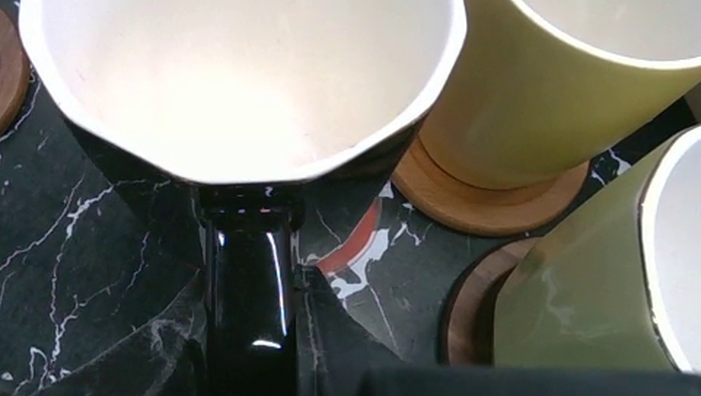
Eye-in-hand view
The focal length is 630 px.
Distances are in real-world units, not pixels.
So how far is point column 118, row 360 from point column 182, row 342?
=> roughly 0.4 inches
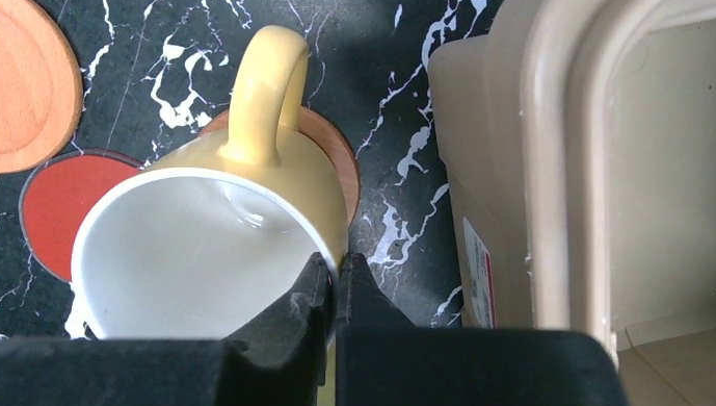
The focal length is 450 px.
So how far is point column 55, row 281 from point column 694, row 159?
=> roughly 14.1 inches
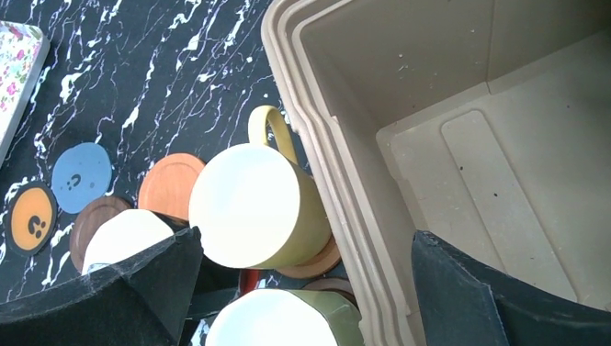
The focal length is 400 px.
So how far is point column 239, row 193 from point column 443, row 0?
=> roughly 6.5 inches
